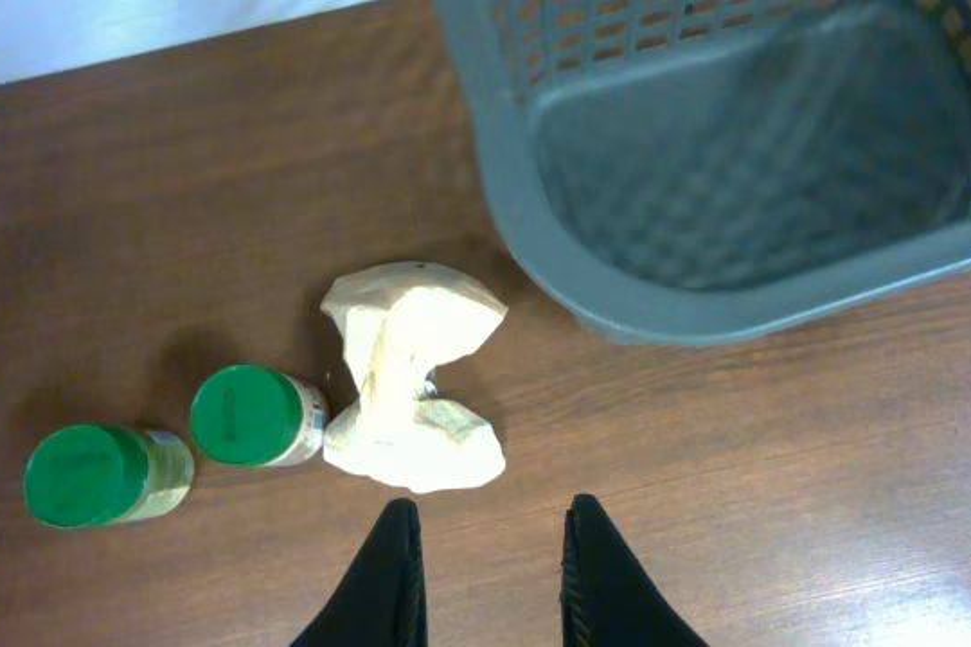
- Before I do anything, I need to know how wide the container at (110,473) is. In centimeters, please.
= 6.2
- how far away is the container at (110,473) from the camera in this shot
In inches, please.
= 14.6
